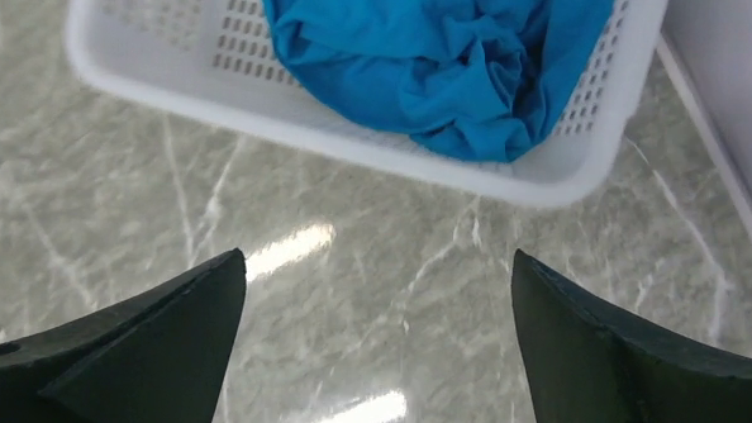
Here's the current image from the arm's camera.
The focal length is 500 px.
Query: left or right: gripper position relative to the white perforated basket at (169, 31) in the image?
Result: right
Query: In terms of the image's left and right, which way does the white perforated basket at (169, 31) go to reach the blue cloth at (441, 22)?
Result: right
